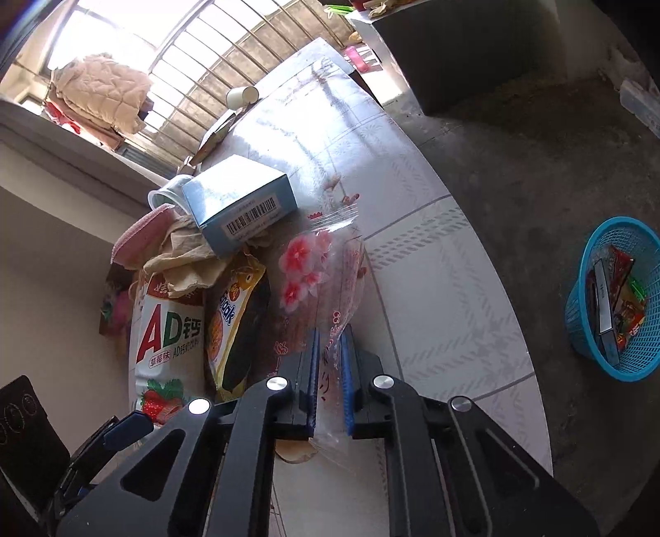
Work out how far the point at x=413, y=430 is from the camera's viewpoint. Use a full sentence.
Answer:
The estimated depth of the point at x=413, y=430 from the camera is 5.6 centimetres.
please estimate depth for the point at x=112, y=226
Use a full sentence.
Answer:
The camera sees the point at x=112, y=226 at a depth of 89.6 centimetres.
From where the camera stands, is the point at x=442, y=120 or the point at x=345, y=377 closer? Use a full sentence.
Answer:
Comparing the point at x=442, y=120 with the point at x=345, y=377, the nearer to the camera is the point at x=345, y=377.
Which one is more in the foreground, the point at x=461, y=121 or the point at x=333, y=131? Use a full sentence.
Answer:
Between the point at x=461, y=121 and the point at x=333, y=131, the one that comes first in depth is the point at x=333, y=131.
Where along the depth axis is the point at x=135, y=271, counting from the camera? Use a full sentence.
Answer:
Looking through the camera, the point at x=135, y=271 is about 106.6 centimetres away.
